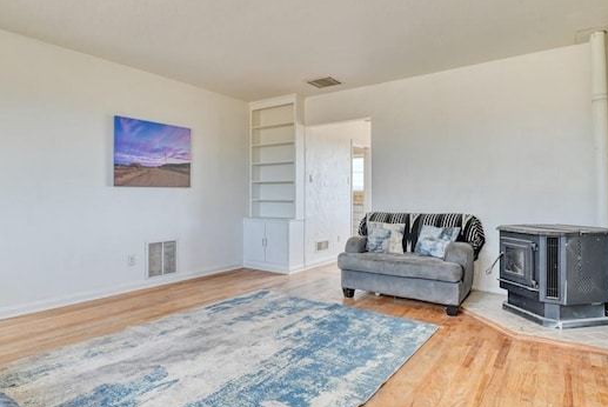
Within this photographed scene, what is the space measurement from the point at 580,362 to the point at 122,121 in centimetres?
446

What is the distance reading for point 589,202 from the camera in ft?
12.4

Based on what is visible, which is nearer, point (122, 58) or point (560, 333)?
point (560, 333)

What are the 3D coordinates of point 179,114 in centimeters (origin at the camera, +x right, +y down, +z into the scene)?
(-159, -113, 479)

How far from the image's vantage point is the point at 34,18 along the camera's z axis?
2.97 m

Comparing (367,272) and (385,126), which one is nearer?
(367,272)

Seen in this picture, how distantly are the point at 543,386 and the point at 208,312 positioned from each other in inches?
98.9

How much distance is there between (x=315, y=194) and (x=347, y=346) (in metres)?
3.39

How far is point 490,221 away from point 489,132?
37.9 inches

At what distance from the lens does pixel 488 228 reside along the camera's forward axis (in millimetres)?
4310

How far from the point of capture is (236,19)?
10.1 feet

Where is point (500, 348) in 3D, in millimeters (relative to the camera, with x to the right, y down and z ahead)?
(1363, 1011, 2817)

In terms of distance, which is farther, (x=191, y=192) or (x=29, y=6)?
(x=191, y=192)

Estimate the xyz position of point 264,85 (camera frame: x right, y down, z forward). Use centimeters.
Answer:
(-53, -154, 497)

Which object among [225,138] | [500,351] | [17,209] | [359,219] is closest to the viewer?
[500,351]

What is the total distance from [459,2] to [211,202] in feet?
12.2

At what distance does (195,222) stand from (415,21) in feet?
11.4

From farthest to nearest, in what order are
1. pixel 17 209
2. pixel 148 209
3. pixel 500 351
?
pixel 148 209 → pixel 17 209 → pixel 500 351

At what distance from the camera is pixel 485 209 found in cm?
433

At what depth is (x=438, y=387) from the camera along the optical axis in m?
2.24

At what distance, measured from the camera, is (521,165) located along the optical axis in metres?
4.12

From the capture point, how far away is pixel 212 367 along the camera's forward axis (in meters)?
2.38

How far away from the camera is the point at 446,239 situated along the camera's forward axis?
3992mm
